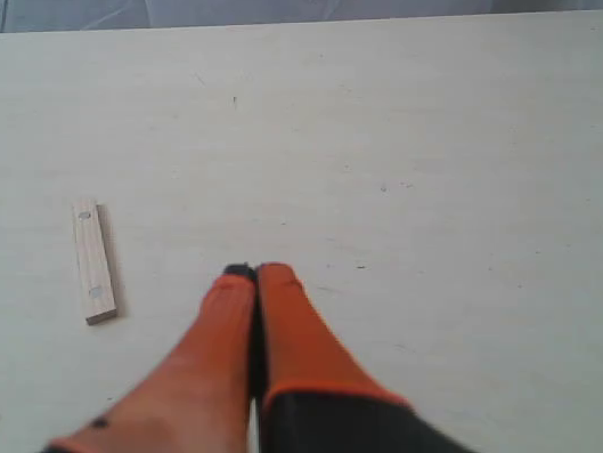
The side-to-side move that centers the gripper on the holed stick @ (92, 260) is 11.0 cm left.
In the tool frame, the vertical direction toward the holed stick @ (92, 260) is down.
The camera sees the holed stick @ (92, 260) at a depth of 38.2 cm.
